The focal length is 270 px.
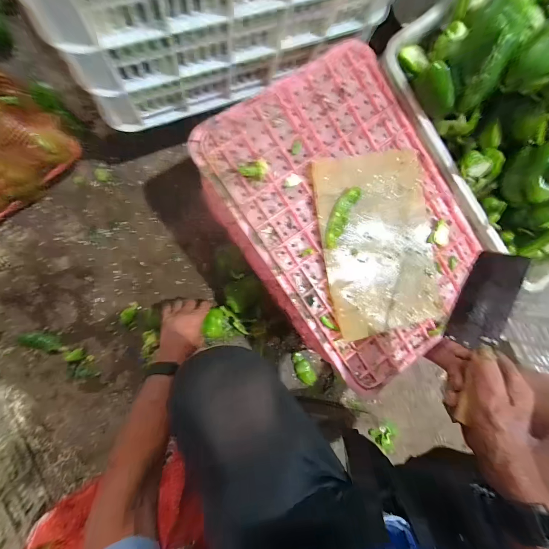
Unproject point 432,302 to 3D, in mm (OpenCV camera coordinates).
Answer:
(275, 49, 460)

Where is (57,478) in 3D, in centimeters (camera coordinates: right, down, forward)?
(-49.1, 46.1, 60.0)

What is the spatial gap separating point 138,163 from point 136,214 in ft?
0.395

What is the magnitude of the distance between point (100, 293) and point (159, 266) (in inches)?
5.60

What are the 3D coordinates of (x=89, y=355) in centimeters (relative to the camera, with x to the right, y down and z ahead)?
(-42.8, 18.7, 61.3)

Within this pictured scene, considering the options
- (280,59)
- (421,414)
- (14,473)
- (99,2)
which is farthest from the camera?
(421,414)

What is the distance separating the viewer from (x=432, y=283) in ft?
1.517

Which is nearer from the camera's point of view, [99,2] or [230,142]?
[99,2]

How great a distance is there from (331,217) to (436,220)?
7.48 inches

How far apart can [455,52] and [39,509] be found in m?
1.157

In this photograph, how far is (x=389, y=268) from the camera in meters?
0.444

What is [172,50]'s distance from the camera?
356mm

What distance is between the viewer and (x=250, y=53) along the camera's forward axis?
0.415 meters

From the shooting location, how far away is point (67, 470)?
1.975 feet

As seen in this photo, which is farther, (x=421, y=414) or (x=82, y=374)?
(x=421, y=414)

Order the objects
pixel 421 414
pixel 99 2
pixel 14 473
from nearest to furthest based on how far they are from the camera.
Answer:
pixel 99 2 < pixel 14 473 < pixel 421 414

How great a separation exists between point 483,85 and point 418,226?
8.11 inches

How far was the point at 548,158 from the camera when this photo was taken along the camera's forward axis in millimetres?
405

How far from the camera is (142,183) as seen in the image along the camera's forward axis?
624 mm

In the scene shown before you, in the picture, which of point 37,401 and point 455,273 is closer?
point 455,273

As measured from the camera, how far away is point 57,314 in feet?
1.974

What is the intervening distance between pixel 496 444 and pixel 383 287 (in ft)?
0.767

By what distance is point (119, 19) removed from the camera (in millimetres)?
291
